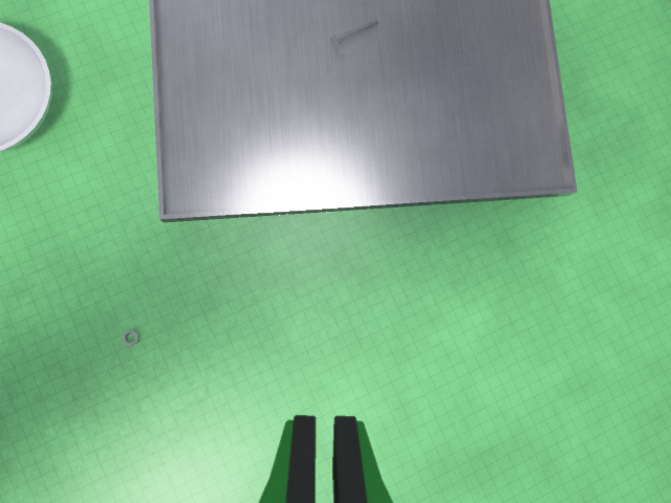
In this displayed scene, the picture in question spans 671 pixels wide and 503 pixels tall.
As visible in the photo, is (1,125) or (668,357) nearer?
(1,125)

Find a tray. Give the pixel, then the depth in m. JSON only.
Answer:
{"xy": [356, 112], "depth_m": 0.405}

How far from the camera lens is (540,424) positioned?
15.39 inches

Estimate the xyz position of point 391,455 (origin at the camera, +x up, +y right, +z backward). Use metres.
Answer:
(-0.140, 0.038, -0.378)

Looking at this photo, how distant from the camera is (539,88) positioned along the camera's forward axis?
1.387 feet

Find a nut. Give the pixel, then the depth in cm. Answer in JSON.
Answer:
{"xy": [126, 337], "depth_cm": 36.8}

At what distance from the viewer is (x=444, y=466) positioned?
1.248 feet

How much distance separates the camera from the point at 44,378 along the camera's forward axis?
0.36 metres

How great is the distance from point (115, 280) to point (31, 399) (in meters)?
0.09

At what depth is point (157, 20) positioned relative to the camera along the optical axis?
0.40 meters

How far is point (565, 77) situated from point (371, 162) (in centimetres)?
17.1

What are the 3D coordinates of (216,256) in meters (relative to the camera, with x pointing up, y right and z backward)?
(-0.003, -0.083, -0.384)

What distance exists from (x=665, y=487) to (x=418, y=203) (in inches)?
10.58

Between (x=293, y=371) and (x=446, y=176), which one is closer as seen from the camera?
(x=293, y=371)

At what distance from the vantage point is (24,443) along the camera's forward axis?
1.167 ft

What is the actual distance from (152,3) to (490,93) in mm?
255

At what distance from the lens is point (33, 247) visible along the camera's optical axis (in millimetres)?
372

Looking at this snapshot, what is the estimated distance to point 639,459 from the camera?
1.295ft
